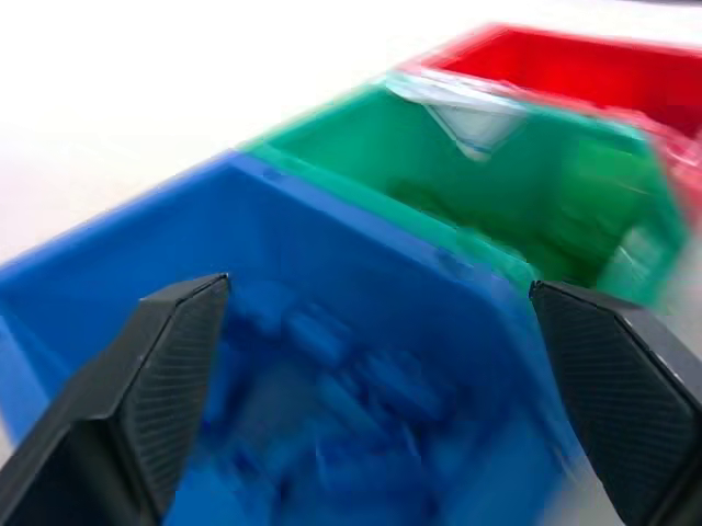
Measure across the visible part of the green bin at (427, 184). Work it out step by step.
True size ≈ 17.3 cm
Endpoints: (272, 164), (681, 217)
Apparent size = √((681 − 272)² + (217 − 164)²) = 412 px
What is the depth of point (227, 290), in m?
0.10
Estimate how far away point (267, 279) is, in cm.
21.2
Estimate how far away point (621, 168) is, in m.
0.20
